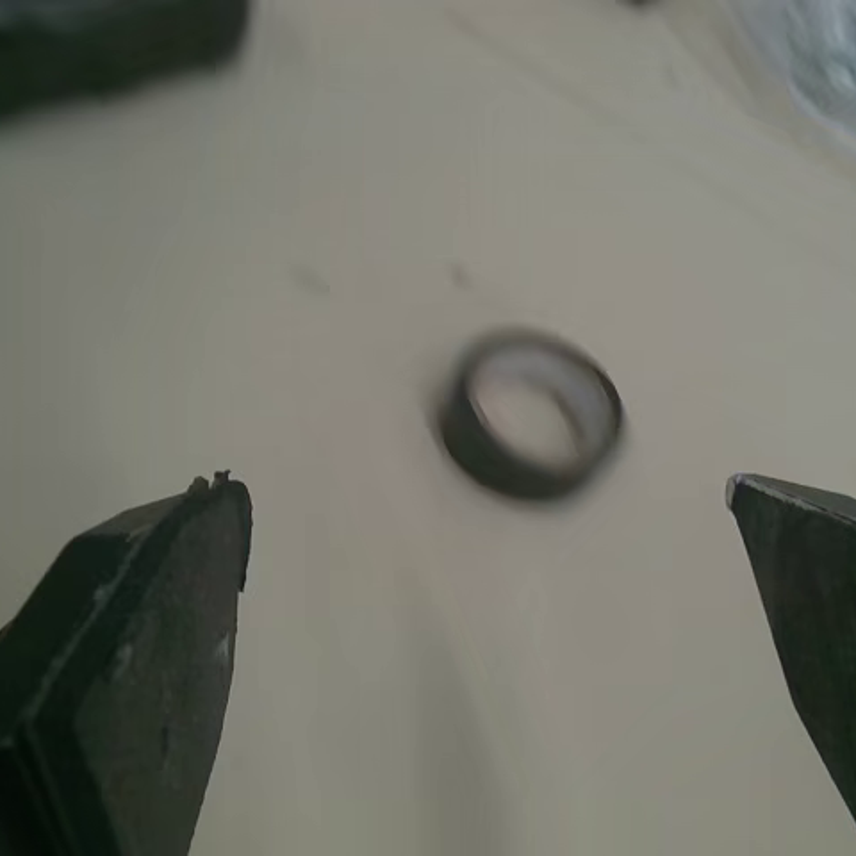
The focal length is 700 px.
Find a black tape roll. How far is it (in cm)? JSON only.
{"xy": [534, 357], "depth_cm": 21.5}
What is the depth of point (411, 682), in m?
0.153
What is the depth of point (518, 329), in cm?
22.6
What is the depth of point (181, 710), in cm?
7.0
